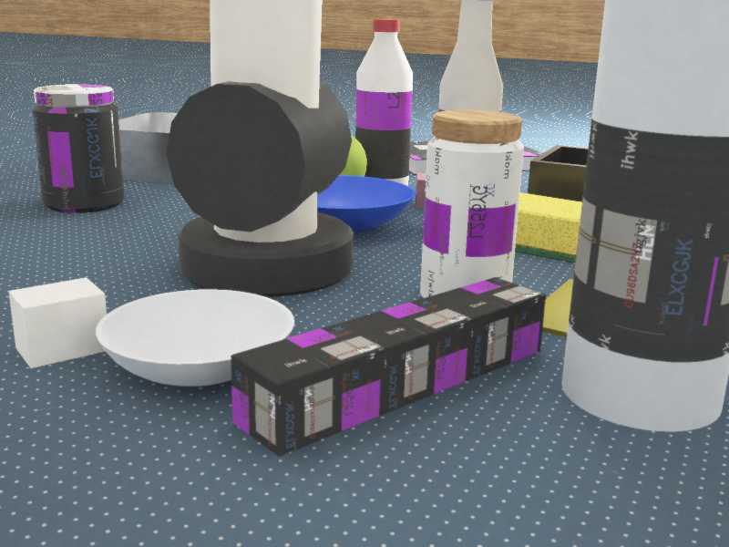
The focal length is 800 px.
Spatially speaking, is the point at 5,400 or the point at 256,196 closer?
the point at 5,400

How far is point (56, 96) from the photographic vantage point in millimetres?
773

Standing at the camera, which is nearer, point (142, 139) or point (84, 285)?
point (84, 285)

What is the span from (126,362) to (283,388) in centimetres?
10.4

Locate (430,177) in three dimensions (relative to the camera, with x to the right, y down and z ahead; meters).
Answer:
(0.046, -0.067, 0.556)

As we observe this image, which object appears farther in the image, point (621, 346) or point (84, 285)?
point (84, 285)

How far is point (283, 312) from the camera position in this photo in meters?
0.495

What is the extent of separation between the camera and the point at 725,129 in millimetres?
370

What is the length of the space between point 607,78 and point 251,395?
0.236 m

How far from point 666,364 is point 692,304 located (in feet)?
0.112

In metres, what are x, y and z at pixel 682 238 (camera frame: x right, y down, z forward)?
(0.154, -0.017, 0.387)

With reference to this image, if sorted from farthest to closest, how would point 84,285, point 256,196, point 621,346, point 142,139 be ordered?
point 142,139, point 256,196, point 84,285, point 621,346

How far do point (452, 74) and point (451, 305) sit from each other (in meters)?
0.337

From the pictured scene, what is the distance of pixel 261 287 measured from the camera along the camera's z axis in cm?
59.0

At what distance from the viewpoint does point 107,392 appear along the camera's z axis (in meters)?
0.448

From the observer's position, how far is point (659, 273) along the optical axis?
39.5 cm

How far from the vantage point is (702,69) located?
36.2 cm

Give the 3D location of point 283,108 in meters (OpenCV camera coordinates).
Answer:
(-0.056, -0.114, 0.555)

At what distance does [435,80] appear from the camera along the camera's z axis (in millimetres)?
2299

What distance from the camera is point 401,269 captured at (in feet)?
2.186

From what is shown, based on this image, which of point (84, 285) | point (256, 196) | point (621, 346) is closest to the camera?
point (621, 346)

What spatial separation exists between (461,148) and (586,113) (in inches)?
48.51

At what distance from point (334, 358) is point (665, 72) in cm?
20.8
